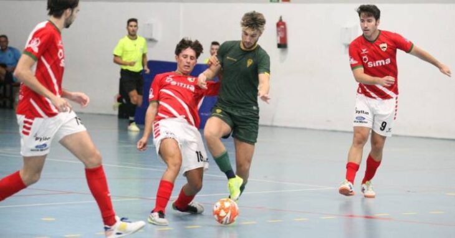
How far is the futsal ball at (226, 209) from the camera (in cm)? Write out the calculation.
Edge pixels: (225, 197), (225, 224)
True span ≈ 22.0 cm
Span in pixels = 224 − 197 = 27 px
Focal length ≈ 1220 px
Depth = focal length × true span ÷ span in pixels = 1220 × 22.0 ÷ 27 = 994.1 cm
